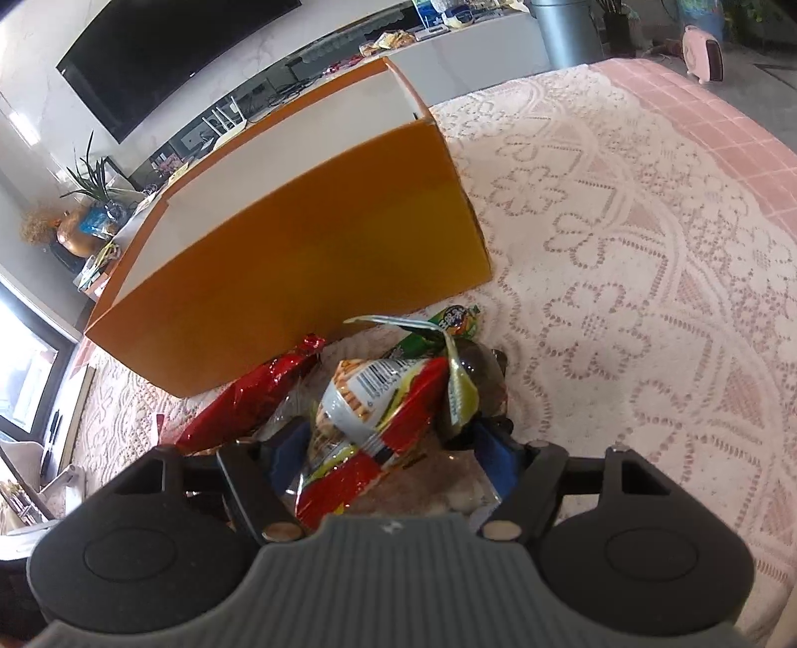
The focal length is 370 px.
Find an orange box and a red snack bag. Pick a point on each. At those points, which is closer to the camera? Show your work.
Orange box: at (336, 210), depth ≈ 17.7 cm
Red snack bag: at (377, 408), depth ≈ 12.1 cm
Comparison: 12.1 < 17.7
Closer to the camera: red snack bag
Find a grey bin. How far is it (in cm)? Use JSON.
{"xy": [563, 41], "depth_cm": 98.6}
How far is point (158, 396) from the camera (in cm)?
32.6
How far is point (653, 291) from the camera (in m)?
0.177
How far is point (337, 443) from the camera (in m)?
0.122
